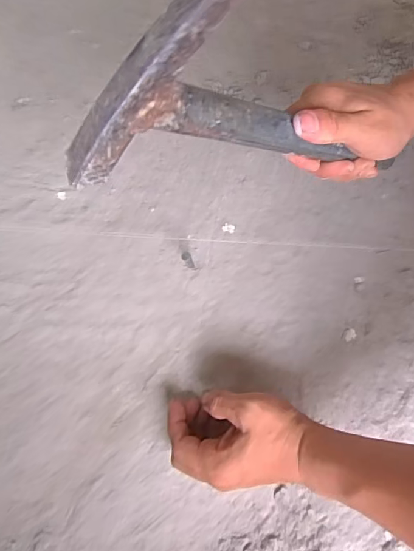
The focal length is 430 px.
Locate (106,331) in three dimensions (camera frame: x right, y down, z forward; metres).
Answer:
(-0.092, 0.043, 0.484)

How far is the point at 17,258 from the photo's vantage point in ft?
1.69

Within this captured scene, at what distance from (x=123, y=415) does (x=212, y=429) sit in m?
0.09

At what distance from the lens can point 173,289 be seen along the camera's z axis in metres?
0.48

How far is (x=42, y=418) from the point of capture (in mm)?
485

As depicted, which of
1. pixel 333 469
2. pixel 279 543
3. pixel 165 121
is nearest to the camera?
pixel 165 121

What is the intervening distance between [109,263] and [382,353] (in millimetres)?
302

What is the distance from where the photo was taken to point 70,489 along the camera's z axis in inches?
18.50

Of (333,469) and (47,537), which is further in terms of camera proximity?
(47,537)

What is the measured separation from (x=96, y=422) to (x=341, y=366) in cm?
23.9

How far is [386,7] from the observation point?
503mm

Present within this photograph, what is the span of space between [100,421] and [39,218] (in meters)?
0.22

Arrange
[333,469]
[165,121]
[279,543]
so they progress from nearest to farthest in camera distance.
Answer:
[165,121], [333,469], [279,543]

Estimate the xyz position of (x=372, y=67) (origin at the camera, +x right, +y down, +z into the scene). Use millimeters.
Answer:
(219, -277, 489)

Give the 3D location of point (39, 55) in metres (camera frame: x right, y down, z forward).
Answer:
(-0.211, -0.294, 0.556)

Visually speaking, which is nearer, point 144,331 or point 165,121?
point 165,121

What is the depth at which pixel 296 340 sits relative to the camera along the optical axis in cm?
45.4

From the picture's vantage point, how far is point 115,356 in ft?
1.57

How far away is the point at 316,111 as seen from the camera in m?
0.25

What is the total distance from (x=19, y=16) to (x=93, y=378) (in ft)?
1.55

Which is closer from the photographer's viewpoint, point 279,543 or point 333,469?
point 333,469

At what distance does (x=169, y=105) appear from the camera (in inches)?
8.01

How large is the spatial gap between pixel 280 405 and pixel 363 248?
0.18 metres
